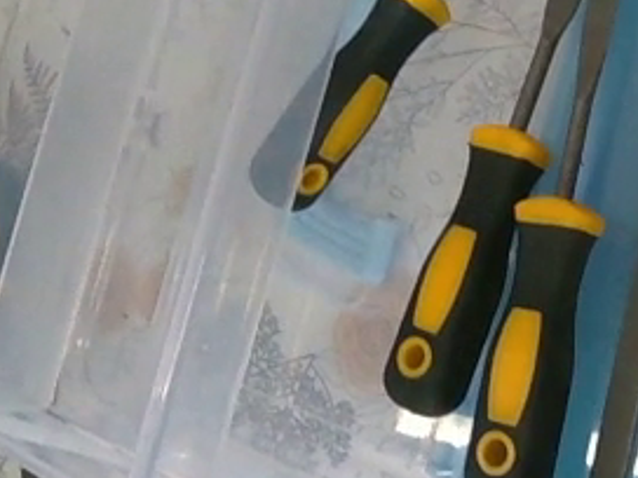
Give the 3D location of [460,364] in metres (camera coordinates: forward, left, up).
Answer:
(0.180, -0.028, -0.025)

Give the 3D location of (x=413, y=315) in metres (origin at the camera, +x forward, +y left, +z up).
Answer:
(0.185, -0.019, -0.015)

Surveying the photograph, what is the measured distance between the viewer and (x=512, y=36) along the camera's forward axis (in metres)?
0.287

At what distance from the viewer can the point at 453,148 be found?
29.4 centimetres

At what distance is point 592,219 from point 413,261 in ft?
0.426

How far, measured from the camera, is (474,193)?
184 millimetres

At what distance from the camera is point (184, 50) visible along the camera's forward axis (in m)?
0.391

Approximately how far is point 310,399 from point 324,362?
0.046 feet

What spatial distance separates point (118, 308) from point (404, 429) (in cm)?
15.1

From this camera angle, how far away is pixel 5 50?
1.570 ft

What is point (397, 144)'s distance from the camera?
310 mm

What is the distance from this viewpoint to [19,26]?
1.556ft

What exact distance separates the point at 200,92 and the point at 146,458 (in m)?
0.230

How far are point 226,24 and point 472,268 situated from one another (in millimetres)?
227

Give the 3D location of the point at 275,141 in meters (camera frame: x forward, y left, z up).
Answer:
(0.210, 0.009, 0.022)

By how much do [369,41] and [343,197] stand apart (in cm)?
11.7

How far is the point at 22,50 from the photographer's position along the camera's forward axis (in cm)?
47.0

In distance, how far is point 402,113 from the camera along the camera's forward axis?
311 millimetres
